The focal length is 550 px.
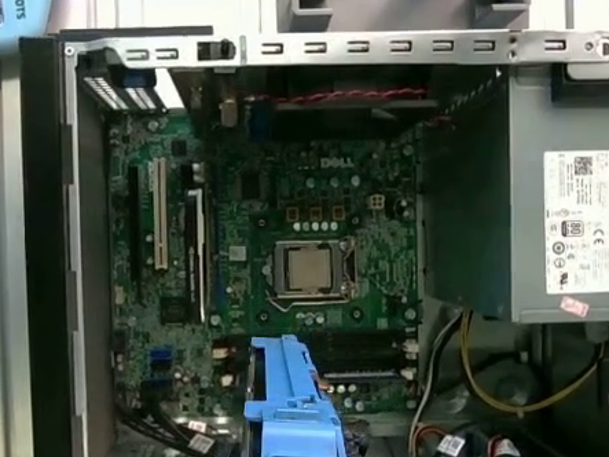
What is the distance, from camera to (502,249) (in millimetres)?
318

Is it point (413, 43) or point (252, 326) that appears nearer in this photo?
point (413, 43)

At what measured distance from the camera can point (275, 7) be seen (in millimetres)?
453

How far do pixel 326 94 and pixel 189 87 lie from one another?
0.373 feet

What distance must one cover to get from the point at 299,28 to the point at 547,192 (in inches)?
9.07

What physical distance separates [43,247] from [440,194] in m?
0.282

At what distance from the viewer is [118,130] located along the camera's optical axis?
42.2 centimetres

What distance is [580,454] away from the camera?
1.326 feet

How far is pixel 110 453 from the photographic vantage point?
39.7cm

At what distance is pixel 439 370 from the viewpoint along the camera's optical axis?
451 mm

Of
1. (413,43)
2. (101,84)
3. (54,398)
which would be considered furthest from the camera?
(101,84)

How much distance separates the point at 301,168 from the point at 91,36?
195 mm

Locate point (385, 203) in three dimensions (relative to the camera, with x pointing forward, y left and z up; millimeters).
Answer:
(444, -64, 20)

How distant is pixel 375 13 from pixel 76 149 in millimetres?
286

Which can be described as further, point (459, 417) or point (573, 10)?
point (573, 10)

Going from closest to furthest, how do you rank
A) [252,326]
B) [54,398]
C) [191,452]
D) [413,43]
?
[54,398], [413,43], [191,452], [252,326]

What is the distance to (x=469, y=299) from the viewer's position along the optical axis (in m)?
0.365

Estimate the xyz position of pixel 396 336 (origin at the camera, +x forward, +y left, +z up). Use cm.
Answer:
(43.8, -7.3, -8.6)

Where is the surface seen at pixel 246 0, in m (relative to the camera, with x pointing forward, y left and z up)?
(0.451, 0.048, 0.186)

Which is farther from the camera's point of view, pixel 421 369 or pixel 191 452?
pixel 421 369

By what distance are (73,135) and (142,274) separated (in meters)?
0.169

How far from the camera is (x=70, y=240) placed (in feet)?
0.890

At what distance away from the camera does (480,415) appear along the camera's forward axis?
450 millimetres
